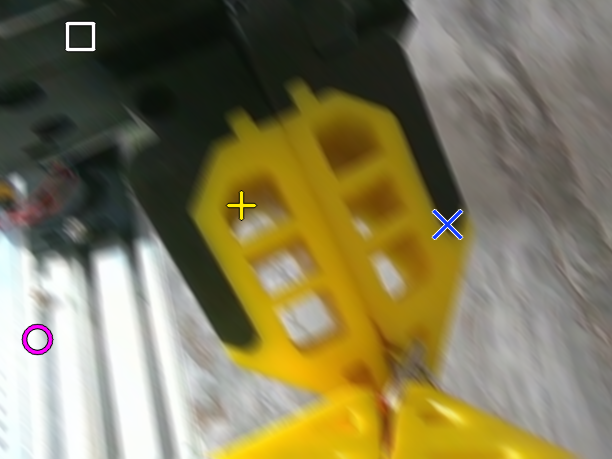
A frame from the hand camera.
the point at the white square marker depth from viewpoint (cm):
9.7
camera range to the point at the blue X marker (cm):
11.3
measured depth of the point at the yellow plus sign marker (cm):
11.2
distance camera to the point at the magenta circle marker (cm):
40.8
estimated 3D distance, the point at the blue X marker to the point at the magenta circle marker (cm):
36.2
